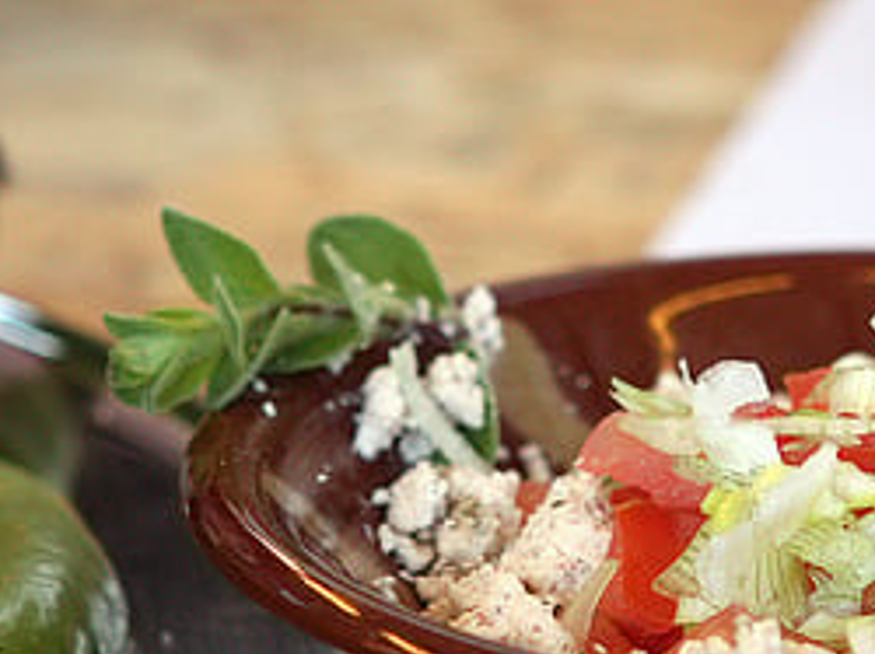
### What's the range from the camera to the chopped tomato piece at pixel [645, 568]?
0.396 metres.

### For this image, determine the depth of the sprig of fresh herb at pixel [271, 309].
0.431 metres.

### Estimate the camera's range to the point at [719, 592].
0.383 metres.

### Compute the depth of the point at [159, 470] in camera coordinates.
0.480 metres.

